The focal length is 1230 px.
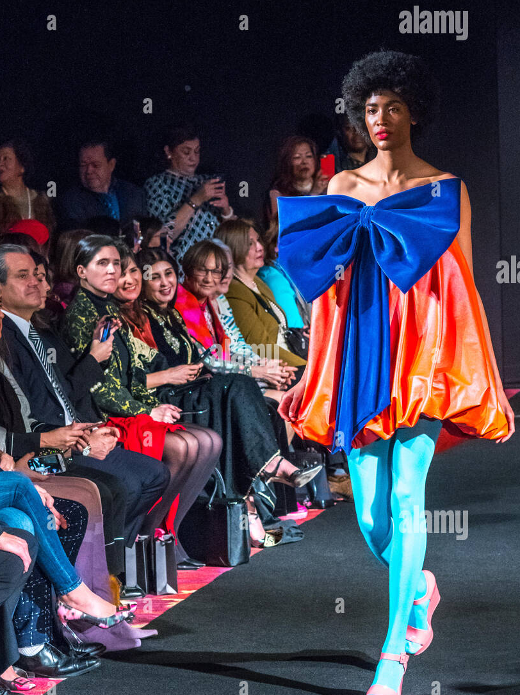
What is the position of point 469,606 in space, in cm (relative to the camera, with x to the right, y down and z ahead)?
(65, 81, 381)

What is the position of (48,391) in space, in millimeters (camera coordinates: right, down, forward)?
(-666, 137, 3872)

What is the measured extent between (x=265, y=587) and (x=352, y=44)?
18.9 ft

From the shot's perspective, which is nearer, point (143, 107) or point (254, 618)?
point (254, 618)

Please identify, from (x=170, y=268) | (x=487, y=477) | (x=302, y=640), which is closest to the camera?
(x=302, y=640)

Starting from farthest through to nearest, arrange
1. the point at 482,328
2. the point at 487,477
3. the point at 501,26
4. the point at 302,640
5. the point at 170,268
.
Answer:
the point at 501,26 > the point at 487,477 > the point at 170,268 > the point at 302,640 > the point at 482,328

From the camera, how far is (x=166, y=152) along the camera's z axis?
6451 millimetres

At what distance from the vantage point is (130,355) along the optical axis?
4.47 metres

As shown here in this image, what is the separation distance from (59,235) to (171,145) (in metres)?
1.65

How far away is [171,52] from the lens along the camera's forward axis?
7660 millimetres

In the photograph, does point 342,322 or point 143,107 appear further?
point 143,107

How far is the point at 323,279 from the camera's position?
3050 mm

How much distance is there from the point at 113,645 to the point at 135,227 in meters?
2.28

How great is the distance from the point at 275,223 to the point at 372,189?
3.46 meters

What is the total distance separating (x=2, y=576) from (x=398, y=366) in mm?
1095

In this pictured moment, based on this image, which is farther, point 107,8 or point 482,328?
point 107,8

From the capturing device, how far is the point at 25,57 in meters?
6.47

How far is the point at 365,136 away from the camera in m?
3.23

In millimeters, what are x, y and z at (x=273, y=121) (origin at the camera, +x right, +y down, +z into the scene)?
(94, -1542, 8445)

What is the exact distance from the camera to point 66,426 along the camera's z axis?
3.80m

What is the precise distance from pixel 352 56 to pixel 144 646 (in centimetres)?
634

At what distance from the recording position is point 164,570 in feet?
13.6

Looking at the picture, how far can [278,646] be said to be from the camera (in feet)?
11.3
